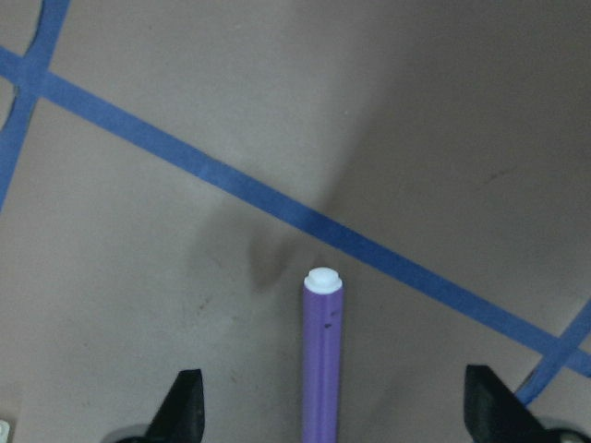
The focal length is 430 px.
Operator: depth from camera for pixel (405, 380)
Robot: ~19.4 cm.
Operator: If you measured straight from pixel (178, 21) to pixel (405, 380) with a ruler, what would you get?
Robot: ~17.5 cm.
Operator: Which is nearest the camera out of pixel (559, 69) and pixel (40, 380)?
Robot: Pixel (559, 69).
Operator: closest to cam between pixel (508, 208) and pixel (54, 350)?
Robot: Pixel (508, 208).
Operator: I need to know if pixel (178, 21) is closer than 6 cm to the camera. Reply YES or NO.
Robot: NO.
Operator: Camera-to-pixel (9, 208) range?
Robot: ~17.5 cm.
